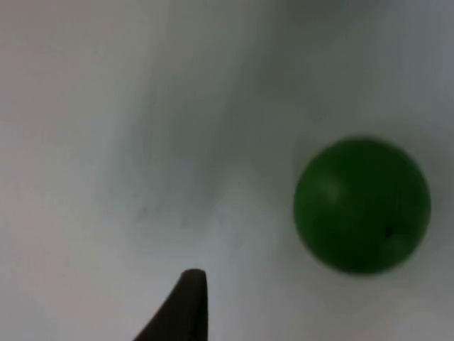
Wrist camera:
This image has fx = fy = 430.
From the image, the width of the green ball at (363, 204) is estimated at 4.4 centimeters.
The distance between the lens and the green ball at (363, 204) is 13.2 centimeters.
